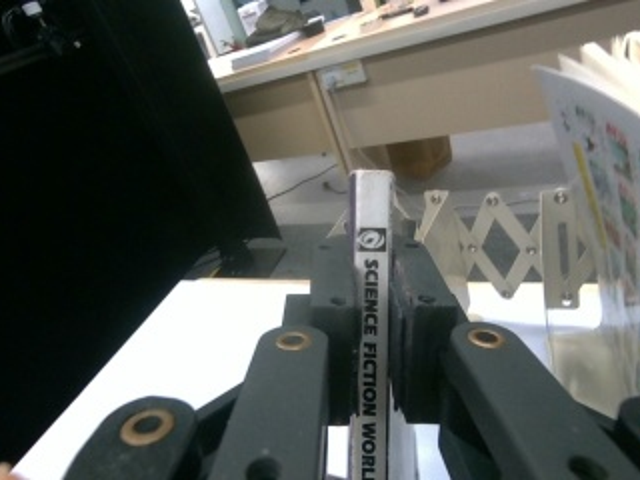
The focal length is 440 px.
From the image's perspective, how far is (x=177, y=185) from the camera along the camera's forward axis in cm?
173.1

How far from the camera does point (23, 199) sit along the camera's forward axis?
1233mm

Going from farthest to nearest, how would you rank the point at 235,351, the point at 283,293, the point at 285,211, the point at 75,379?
the point at 285,211 → the point at 75,379 → the point at 283,293 → the point at 235,351

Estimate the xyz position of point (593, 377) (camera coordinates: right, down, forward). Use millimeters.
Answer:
(231, 116, 361)

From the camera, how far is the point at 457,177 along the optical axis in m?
1.962

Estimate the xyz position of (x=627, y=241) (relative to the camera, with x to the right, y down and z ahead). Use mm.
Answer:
(178, 1, 247)

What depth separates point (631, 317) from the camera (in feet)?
0.903

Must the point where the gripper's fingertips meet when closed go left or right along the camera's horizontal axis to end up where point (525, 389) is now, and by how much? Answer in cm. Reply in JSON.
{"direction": "right", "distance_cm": 1.8}

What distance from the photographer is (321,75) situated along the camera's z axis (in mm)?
1611

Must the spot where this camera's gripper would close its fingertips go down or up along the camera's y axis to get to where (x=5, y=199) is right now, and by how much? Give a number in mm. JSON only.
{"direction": "up", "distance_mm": 121}

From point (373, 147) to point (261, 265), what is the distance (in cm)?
70.8

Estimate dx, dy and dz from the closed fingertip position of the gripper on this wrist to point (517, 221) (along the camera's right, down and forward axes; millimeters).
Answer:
(155, -25, 250)

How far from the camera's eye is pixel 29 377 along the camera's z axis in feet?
4.060

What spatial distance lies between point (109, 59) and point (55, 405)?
109.0 cm

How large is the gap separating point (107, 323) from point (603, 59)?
61.75 inches

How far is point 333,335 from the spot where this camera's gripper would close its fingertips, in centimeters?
3.7

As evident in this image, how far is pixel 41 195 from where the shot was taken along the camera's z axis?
127.8 centimetres

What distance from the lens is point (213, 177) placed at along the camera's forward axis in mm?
1668

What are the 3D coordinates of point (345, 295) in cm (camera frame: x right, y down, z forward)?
(0.5, 1.0, 8.1)

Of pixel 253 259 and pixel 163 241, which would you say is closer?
pixel 163 241

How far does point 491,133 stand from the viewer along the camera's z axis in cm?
218.8

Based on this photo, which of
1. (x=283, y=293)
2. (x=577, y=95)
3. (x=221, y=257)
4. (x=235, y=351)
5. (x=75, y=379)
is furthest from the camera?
(x=221, y=257)

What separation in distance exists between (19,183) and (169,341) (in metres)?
0.934

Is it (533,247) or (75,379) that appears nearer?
(533,247)

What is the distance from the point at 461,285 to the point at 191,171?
1.377m

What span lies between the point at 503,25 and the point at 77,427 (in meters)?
1.440

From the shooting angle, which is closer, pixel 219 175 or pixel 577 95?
pixel 577 95
